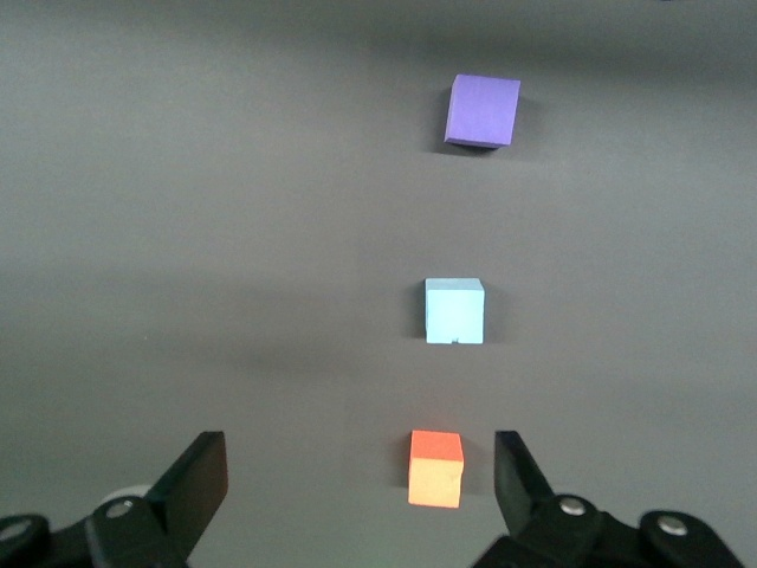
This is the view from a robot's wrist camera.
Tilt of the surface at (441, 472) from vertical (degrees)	87
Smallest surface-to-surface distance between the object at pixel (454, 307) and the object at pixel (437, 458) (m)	0.14
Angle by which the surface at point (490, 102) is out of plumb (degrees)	87
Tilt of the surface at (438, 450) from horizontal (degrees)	88
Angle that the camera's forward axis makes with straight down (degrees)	13
